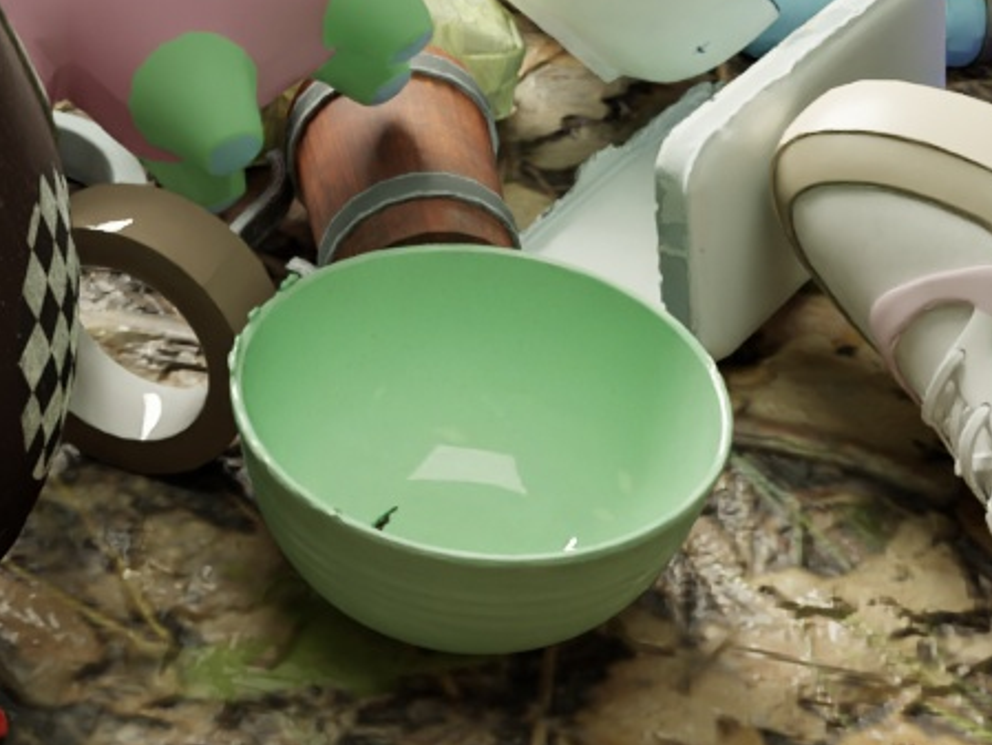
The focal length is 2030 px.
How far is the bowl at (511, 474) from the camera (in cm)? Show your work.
Opposite edges: (236, 423), (733, 426)
True size ~ 15.2 cm
Size in the image = sqrt((733 - 236)**2 + (426 - 423)**2) = 497 px
Depth = focal length * true size / size in the image = 2030 * 15.2 / 497 = 62.1 cm
